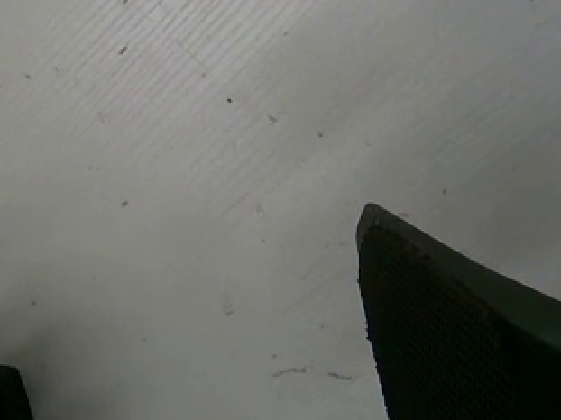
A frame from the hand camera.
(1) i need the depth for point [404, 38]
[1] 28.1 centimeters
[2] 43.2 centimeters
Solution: [1] 28.1 centimeters
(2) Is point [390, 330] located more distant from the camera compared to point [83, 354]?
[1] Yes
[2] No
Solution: [2] No
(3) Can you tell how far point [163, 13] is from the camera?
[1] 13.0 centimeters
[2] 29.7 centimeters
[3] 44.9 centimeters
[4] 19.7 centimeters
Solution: [2] 29.7 centimeters
